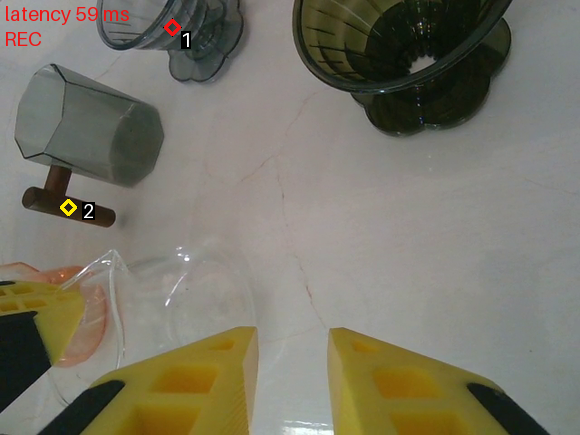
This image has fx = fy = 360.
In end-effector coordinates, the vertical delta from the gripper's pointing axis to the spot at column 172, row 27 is 8.1 cm up.
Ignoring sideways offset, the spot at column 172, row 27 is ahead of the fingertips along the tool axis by 23.7 cm.
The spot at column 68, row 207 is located 29.8 cm from the end effector's fingertips.
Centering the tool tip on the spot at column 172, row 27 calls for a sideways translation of 9.2 cm to the left.
